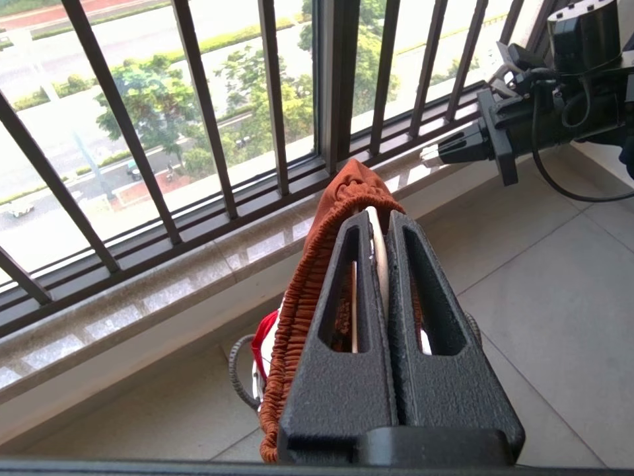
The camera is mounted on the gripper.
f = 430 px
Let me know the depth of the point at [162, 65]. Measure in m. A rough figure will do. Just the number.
0.71
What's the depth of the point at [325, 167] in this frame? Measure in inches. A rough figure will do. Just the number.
41
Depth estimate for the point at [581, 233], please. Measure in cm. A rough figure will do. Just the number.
132
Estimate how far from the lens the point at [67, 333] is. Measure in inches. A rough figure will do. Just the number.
34
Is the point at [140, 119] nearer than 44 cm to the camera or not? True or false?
false
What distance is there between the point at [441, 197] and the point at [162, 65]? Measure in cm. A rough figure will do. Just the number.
84
